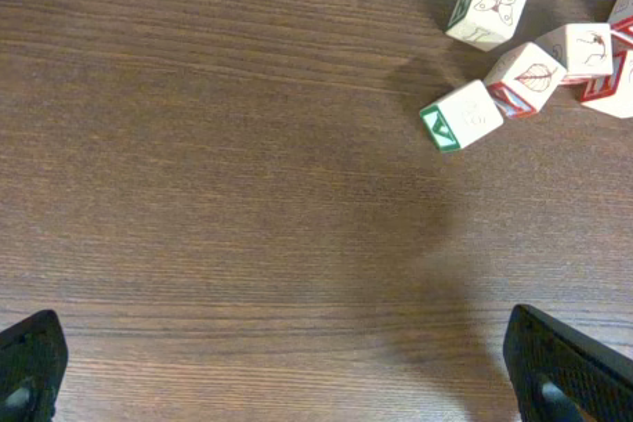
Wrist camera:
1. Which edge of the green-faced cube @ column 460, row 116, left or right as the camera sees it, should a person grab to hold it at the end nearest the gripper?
Left
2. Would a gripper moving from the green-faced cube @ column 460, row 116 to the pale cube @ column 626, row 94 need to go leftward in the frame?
No
